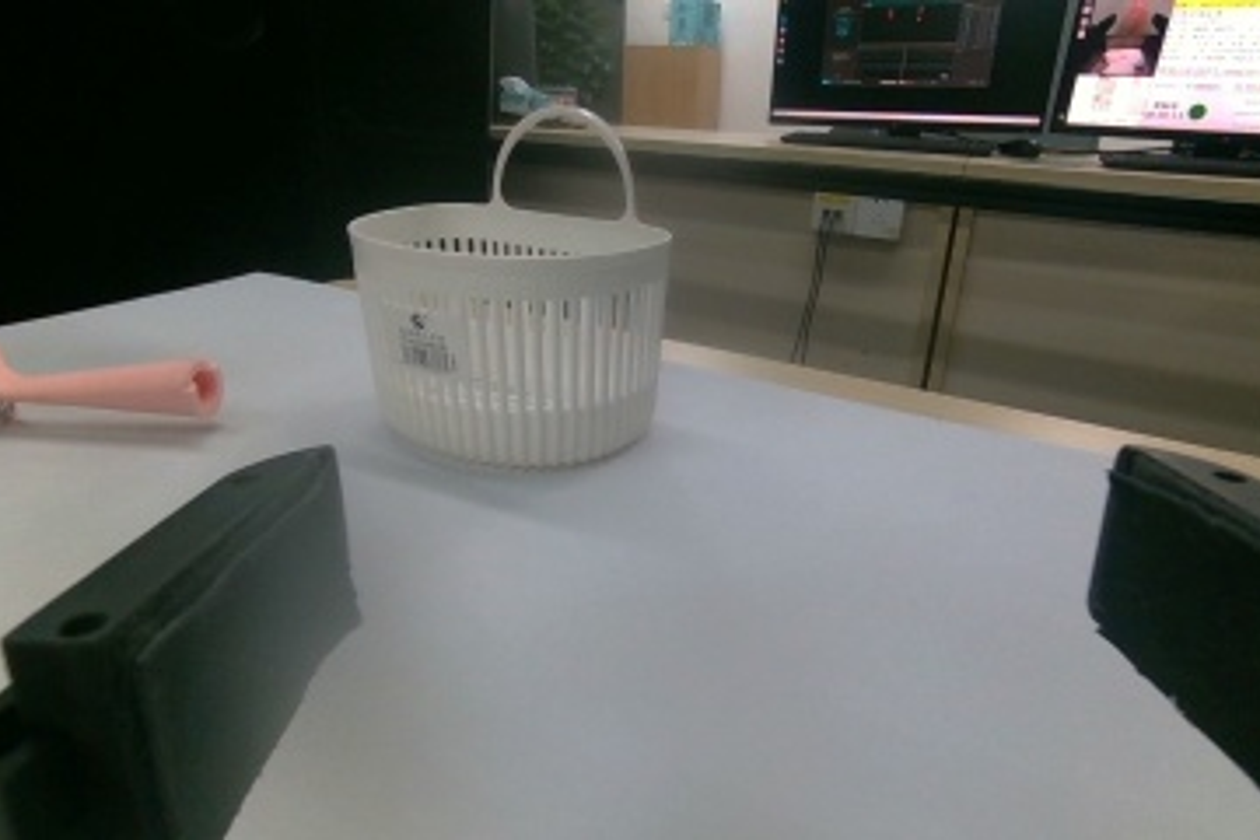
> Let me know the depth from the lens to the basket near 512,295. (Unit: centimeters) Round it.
Around 32 centimeters
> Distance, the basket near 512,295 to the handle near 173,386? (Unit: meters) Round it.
Around 0.18 meters
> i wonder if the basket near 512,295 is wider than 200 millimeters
No
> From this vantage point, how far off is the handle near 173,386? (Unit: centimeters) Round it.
Around 36 centimeters
